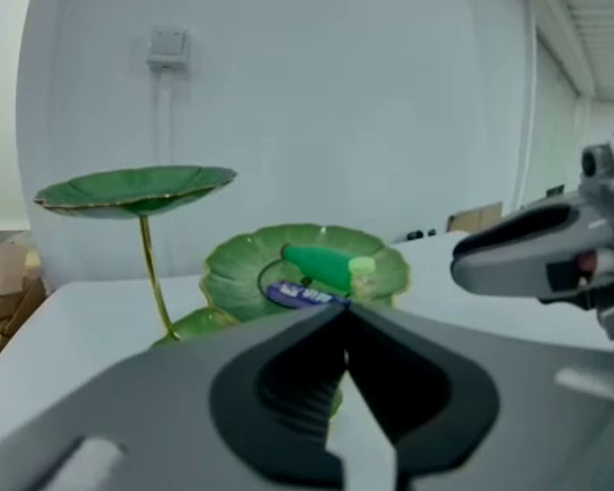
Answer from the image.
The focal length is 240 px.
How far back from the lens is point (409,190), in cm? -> 80.6 centimetres.
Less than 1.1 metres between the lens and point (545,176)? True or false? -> False.
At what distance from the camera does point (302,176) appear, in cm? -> 62.8 centimetres.
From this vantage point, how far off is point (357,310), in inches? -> 4.2 inches.
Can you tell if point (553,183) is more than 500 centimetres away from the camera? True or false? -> False.
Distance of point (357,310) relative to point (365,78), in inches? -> 27.8 inches.
